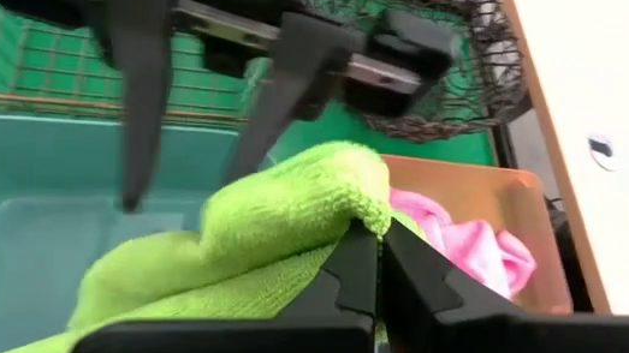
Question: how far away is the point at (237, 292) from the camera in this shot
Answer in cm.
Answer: The point at (237, 292) sits about 11.3 cm away.

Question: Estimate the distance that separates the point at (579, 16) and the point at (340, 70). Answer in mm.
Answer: It comes to 922 mm.

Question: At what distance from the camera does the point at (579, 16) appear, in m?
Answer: Somewhere near 0.809 m.

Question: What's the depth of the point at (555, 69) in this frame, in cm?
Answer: Estimated at 70.7 cm.

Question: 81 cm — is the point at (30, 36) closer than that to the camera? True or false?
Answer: true

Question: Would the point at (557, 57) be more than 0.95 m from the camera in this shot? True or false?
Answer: false

